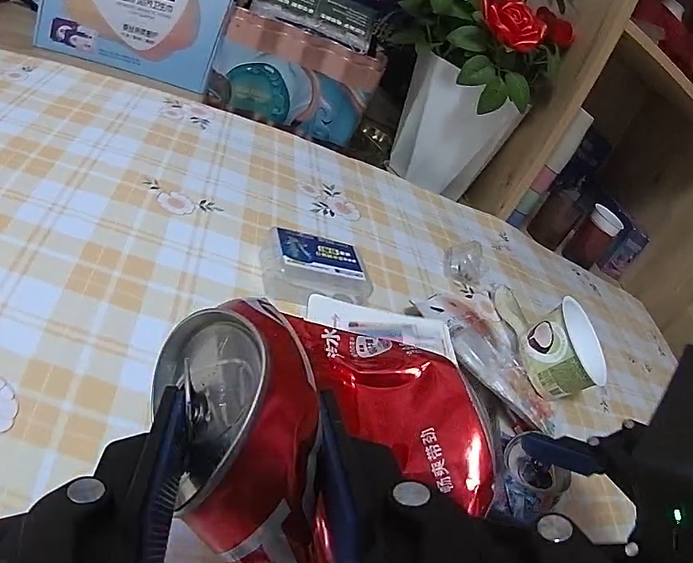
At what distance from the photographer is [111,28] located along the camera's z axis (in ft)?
1.78

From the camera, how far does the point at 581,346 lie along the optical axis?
425 millimetres

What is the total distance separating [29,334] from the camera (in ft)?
0.72

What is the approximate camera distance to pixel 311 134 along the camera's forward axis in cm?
59.4

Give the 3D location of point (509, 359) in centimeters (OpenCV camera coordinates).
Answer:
(14.7, 6.8, 41.7)

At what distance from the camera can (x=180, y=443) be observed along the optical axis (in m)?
0.10

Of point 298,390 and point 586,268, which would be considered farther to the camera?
point 586,268

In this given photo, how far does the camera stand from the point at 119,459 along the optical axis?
82 mm

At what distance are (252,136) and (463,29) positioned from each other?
283 millimetres

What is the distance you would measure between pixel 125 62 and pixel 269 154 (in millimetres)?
280

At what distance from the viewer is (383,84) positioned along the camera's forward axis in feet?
2.57

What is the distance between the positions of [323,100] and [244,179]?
0.19m

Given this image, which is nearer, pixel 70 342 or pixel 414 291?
pixel 70 342

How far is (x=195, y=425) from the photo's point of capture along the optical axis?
107mm

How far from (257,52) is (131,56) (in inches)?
7.60

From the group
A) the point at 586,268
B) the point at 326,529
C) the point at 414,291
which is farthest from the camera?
the point at 586,268

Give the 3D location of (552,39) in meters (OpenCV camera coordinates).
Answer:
(0.296, -0.319, 0.569)

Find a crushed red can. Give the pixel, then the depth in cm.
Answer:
(376,422), 12.9 cm
